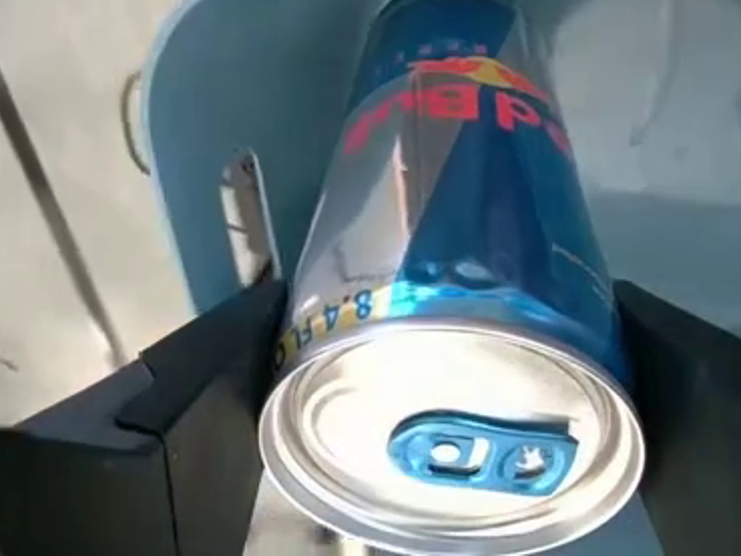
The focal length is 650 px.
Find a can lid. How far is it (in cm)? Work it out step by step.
Location: (452, 436)
Edges: (260, 435), (641, 435)
Size in the image = 641 − 260 = 381 px
True size ≈ 4.8 cm
Distance = focal length × true size / size in the image = 650 × 4.8 / 381 = 8.2 cm
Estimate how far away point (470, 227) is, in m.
0.085
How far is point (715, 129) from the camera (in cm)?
23.3
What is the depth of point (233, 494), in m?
0.078
